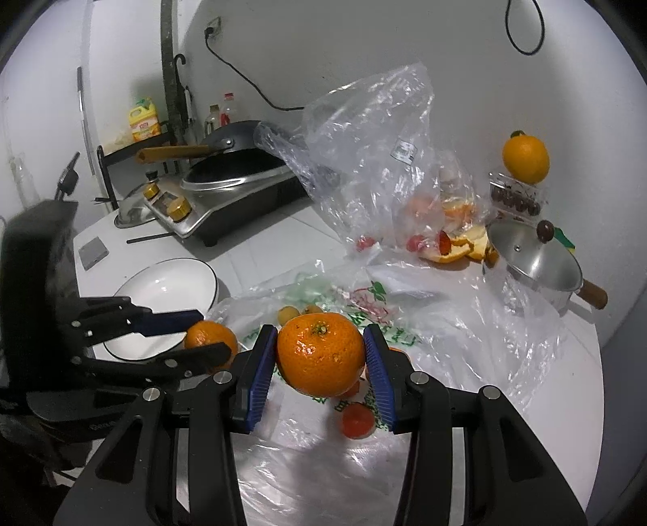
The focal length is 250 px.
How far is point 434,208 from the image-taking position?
310 millimetres

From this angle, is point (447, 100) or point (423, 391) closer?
point (423, 391)

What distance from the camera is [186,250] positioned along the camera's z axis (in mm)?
402

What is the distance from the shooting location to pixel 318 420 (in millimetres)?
180

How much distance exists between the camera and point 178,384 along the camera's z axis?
113 mm

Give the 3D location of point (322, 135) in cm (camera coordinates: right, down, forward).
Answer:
(0.3, -17.5, 30.7)

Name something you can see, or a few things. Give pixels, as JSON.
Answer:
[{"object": "orange", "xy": [525, 159]}]

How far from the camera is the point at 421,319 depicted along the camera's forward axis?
22.1 centimetres

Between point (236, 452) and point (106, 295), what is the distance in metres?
0.35

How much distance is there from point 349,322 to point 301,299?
0.17 meters

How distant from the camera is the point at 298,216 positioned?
0.47m

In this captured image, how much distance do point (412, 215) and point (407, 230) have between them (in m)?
0.02

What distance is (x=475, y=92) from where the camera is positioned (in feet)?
1.17

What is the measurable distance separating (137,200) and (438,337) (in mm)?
787

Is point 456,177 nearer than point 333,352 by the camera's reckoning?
No

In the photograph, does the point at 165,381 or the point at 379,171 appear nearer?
the point at 165,381

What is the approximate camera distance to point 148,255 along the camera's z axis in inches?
15.72

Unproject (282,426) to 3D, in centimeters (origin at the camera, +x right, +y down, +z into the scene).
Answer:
(-3.1, 13.5, 17.5)
